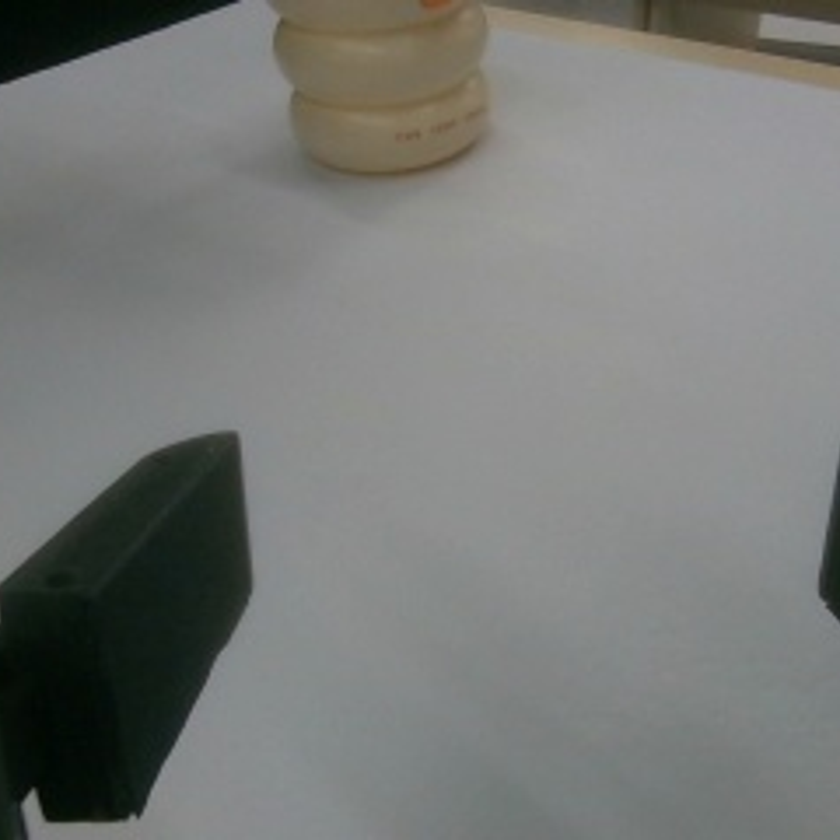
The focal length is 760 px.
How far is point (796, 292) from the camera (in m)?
0.286
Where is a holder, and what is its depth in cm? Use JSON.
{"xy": [383, 82], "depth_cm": 33.7}
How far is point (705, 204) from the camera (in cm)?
33.5
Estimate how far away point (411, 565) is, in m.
0.208
